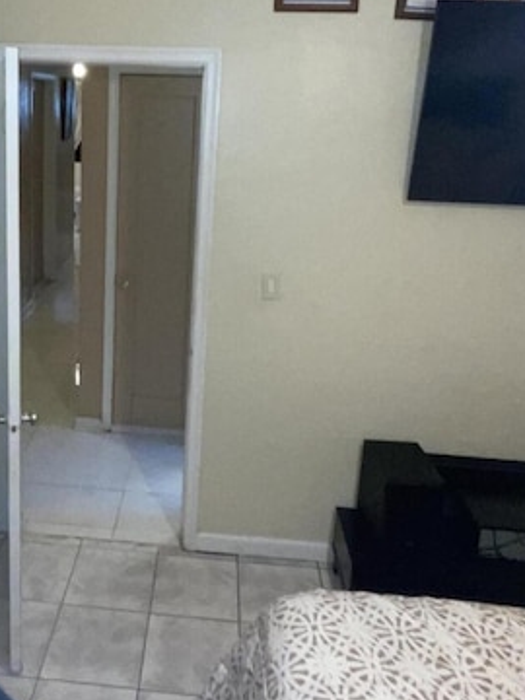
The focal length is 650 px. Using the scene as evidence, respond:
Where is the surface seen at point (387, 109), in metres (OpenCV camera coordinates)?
(0.44, -0.88, 2.31)

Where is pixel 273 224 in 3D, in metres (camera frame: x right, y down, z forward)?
(0.03, -0.49, 2.43)

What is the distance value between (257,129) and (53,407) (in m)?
2.41

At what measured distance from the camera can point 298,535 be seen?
2.92m

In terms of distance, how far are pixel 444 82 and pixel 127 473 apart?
2378 millimetres

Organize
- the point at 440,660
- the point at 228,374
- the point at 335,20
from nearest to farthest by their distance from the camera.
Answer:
1. the point at 440,660
2. the point at 335,20
3. the point at 228,374

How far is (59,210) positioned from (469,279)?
4.88 m

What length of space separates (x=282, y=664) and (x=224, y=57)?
5.98 ft

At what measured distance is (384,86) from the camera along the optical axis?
228cm

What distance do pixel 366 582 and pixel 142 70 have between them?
247 cm

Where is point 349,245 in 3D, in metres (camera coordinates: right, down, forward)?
(0.30, -0.41, 2.49)

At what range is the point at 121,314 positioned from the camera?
3.62m

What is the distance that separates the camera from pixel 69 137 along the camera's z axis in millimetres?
6451

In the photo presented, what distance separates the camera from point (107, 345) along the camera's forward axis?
368 cm

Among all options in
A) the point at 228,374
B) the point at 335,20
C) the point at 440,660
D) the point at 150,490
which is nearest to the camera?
the point at 440,660

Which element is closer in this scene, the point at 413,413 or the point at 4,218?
the point at 4,218

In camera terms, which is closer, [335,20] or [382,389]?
[335,20]

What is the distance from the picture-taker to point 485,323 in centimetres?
262

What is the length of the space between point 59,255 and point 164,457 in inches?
141

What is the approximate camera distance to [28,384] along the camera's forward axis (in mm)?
4172

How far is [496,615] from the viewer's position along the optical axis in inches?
66.6

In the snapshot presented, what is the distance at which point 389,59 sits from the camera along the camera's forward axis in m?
2.24

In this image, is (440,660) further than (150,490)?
No
